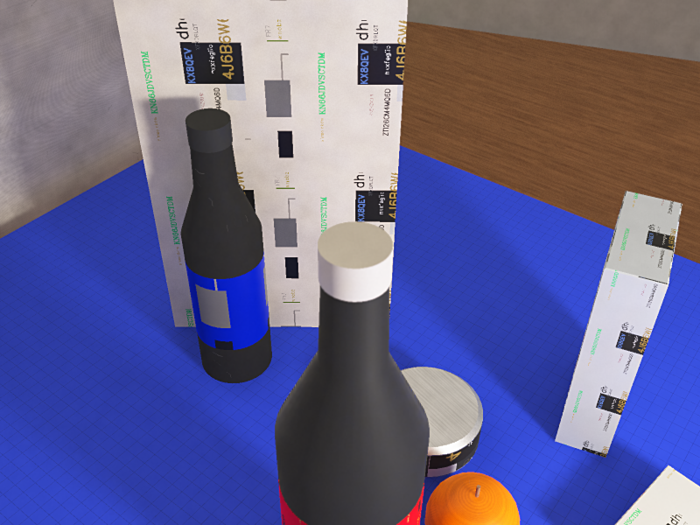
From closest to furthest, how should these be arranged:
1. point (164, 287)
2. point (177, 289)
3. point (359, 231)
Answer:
1. point (359, 231)
2. point (177, 289)
3. point (164, 287)

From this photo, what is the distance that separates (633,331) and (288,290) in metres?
0.287

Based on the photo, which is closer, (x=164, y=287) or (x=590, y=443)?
(x=590, y=443)

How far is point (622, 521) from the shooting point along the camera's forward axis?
52.1cm

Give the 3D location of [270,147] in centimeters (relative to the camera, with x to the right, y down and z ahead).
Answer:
(-5.9, -8.5, 57.7)

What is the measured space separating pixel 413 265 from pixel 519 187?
1.582 metres

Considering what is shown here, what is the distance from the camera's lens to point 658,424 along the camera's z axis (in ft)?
2.029

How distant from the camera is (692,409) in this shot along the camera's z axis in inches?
24.84

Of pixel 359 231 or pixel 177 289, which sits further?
pixel 177 289

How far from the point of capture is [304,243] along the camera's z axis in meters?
0.636

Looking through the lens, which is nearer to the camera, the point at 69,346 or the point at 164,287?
the point at 69,346

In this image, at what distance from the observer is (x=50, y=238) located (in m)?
0.793

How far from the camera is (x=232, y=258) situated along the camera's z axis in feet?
1.848

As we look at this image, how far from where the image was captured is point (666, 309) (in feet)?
2.364

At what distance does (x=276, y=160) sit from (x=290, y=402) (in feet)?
0.852

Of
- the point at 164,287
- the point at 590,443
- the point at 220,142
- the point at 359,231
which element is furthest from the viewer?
the point at 164,287

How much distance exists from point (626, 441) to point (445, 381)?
0.148 meters

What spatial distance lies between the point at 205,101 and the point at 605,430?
1.237 feet

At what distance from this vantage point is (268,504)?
0.560m

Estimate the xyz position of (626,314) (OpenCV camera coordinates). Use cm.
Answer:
(17.9, 3.4, 50.6)

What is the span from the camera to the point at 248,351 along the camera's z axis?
62.9 centimetres

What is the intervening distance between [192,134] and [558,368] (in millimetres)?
363

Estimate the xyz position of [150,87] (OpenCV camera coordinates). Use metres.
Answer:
(-0.140, -0.123, 0.545)
